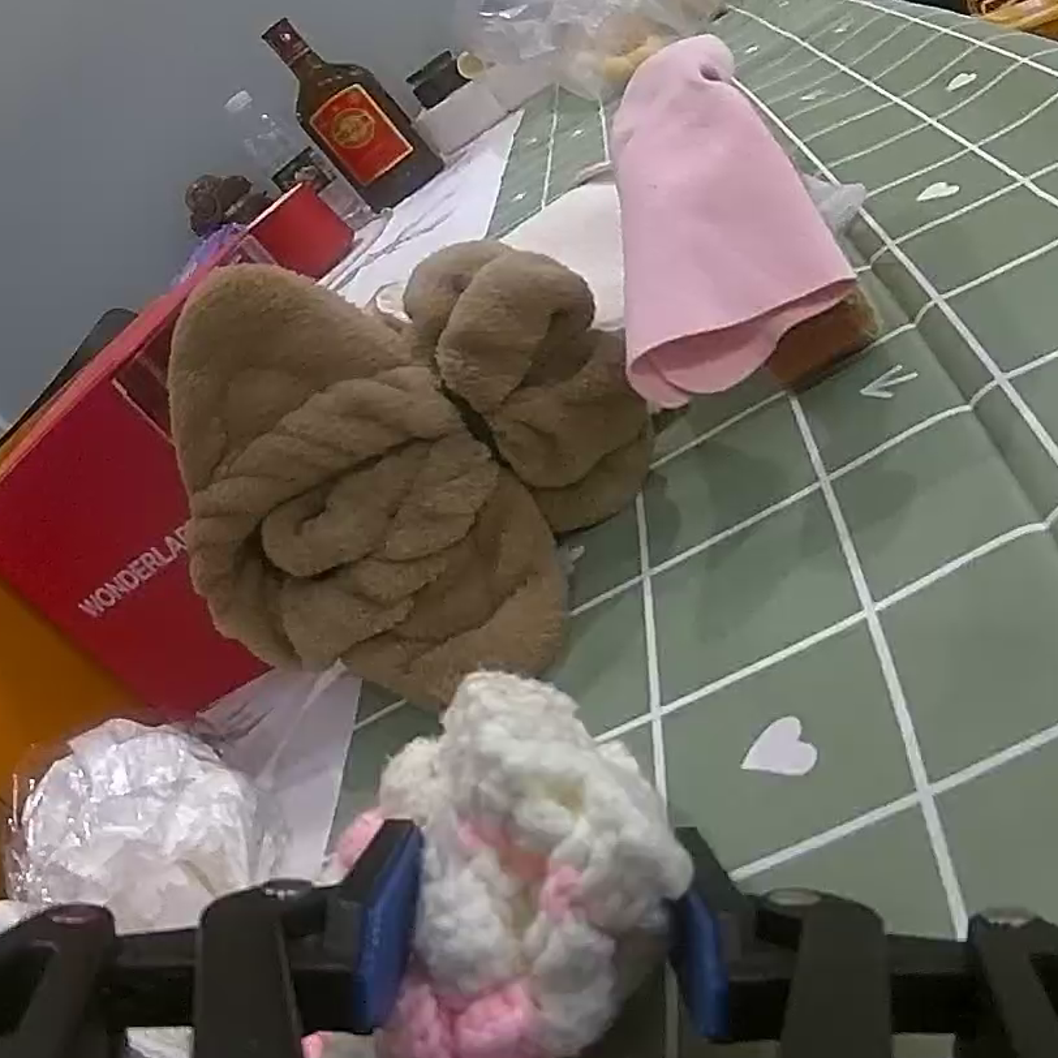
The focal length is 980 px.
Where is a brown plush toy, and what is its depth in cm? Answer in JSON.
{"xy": [369, 523], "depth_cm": 23.3}
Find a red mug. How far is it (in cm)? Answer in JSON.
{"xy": [304, 233], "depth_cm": 89.9}
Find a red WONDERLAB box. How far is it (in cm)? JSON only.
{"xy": [80, 523], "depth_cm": 29.9}
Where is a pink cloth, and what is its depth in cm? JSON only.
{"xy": [725, 240], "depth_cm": 19.4}
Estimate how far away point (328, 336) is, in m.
0.238
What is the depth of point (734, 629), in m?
0.202
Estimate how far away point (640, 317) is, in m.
0.198
